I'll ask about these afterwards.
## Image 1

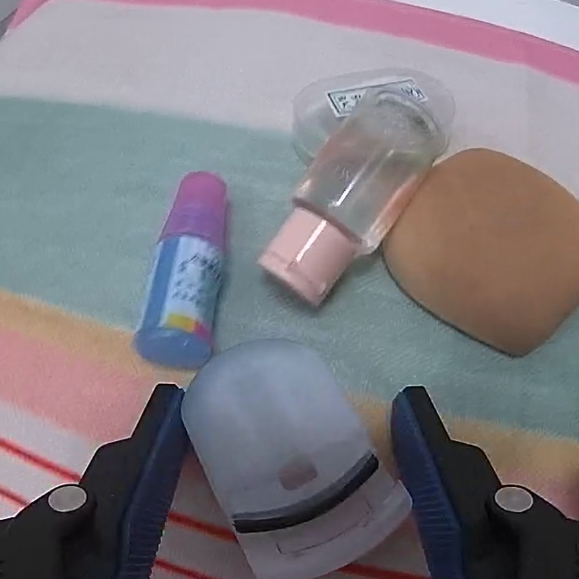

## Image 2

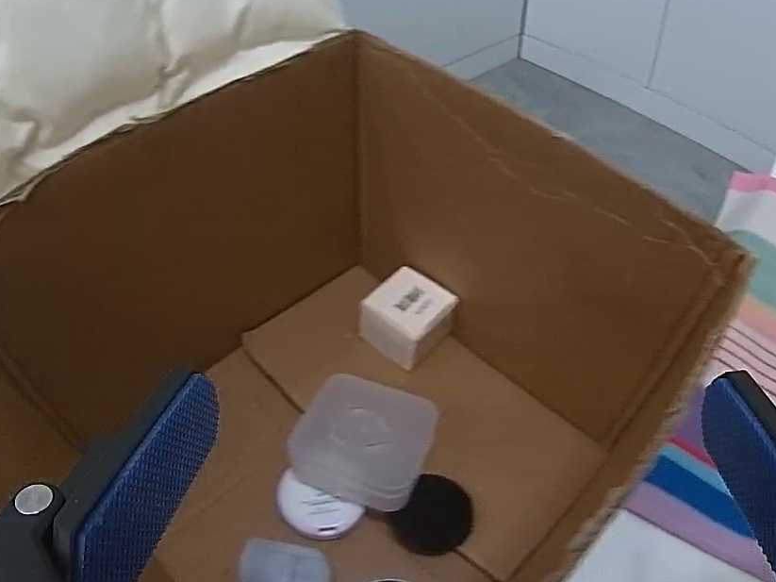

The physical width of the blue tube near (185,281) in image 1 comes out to 0.019 m.
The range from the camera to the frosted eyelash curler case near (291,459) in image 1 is 0.101 m.
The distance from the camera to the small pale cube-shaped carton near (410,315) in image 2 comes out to 0.400 m.
